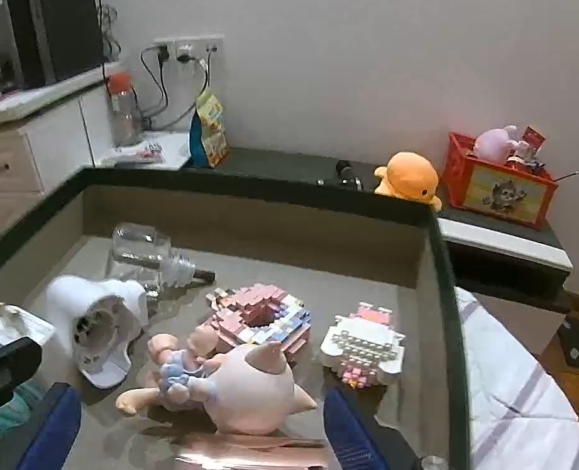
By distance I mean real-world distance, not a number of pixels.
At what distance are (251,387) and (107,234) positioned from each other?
213 mm

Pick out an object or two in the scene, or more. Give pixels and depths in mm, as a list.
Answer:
- white dryer-like gadget (98,320): 176 mm
- small doll (173,371): 156 mm
- dark-rimmed box (449,311): 181 mm

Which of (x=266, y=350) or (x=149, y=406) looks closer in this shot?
(x=266, y=350)

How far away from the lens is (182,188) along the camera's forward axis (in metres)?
0.281

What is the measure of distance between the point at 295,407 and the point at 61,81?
3.777 ft

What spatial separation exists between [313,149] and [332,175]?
0.178 m

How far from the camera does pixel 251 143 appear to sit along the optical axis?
1281mm

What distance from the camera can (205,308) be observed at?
0.771ft

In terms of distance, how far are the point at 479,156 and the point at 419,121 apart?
0.743ft

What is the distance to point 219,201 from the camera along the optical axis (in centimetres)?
28.0

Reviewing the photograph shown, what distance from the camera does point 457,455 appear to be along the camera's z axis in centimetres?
11.8

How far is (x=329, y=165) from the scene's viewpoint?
1188 mm

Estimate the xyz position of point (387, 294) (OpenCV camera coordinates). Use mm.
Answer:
(68, 38, 258)

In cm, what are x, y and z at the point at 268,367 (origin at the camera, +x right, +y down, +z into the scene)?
(-0.7, 5.2, 14.6)

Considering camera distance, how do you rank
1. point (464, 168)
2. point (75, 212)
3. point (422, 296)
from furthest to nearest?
point (464, 168)
point (75, 212)
point (422, 296)

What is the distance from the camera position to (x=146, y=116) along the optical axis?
49.76 inches

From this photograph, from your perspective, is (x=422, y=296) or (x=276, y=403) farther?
(x=422, y=296)

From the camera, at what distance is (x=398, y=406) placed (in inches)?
7.26
